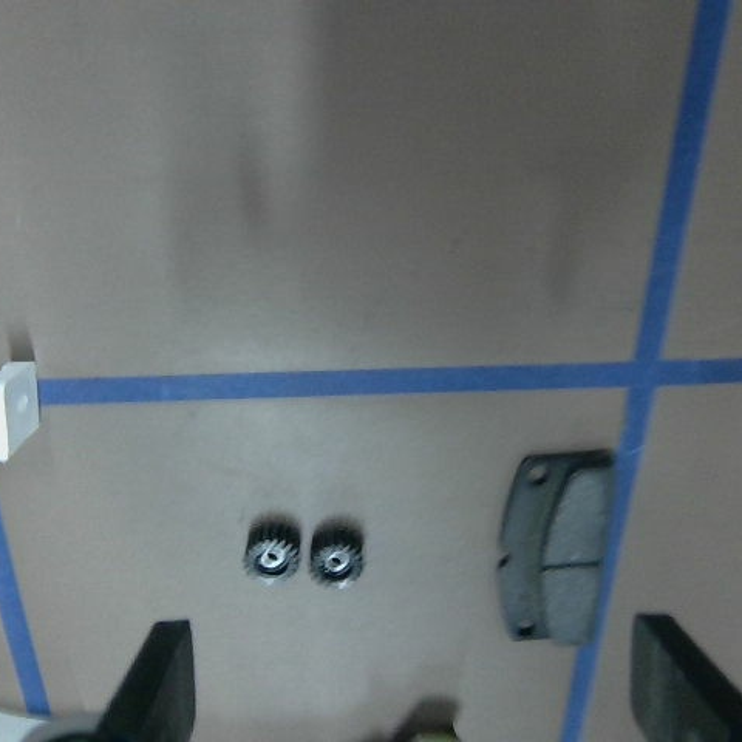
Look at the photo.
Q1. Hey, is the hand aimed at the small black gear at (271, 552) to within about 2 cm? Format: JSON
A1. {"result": false}

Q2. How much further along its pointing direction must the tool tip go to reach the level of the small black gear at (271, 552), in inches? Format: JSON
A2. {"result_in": 4.6}

